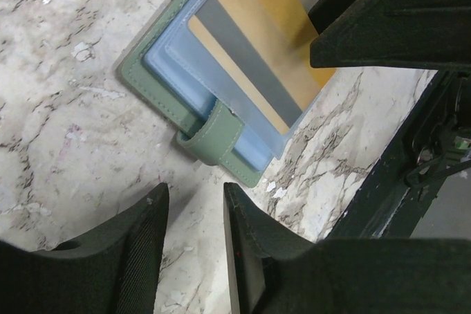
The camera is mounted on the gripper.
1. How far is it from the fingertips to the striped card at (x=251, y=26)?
3.3 in.
